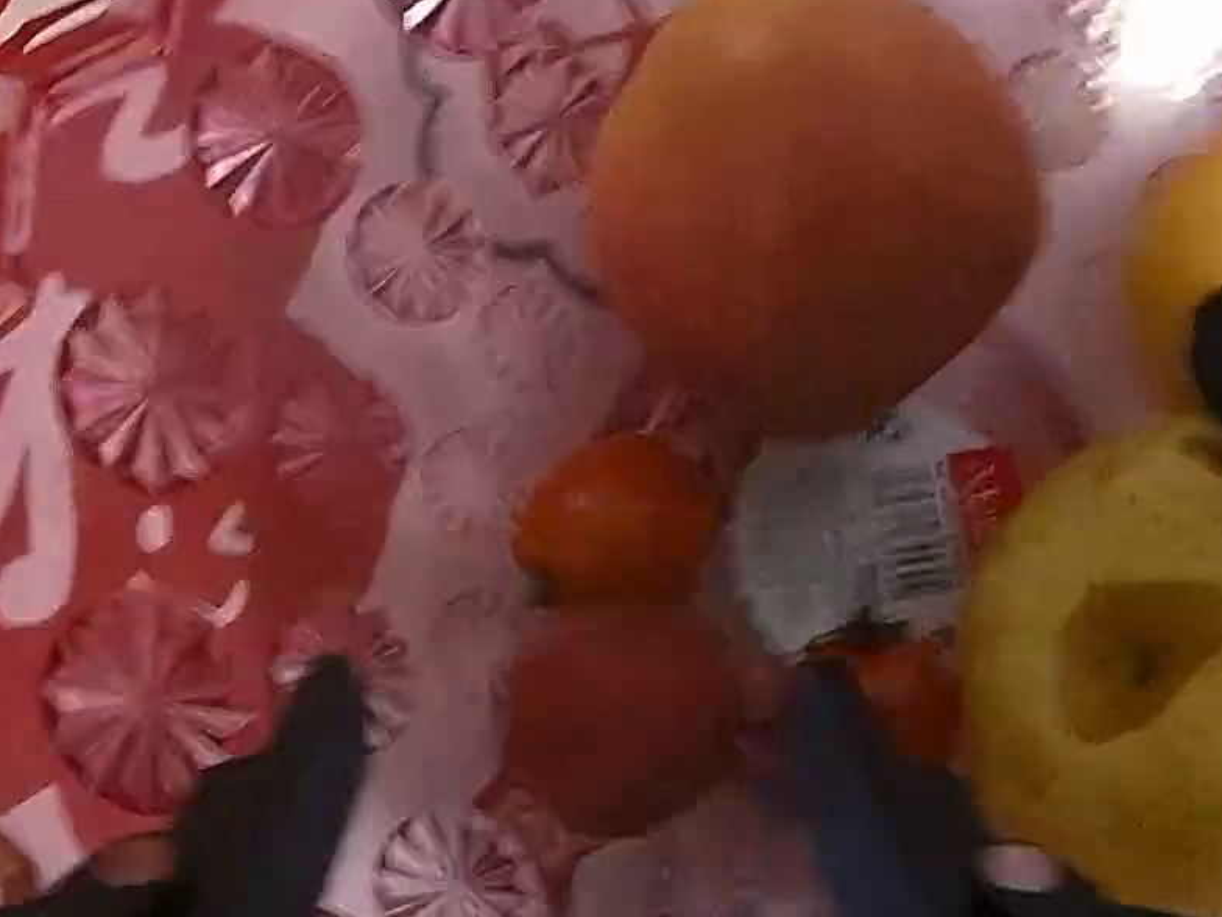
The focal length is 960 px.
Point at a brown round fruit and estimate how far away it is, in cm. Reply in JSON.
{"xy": [619, 702], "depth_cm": 12.0}
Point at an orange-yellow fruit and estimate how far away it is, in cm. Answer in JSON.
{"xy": [819, 209], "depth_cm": 11.4}
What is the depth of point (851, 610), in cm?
15.3
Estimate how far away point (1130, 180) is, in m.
0.159
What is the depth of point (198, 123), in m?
0.127
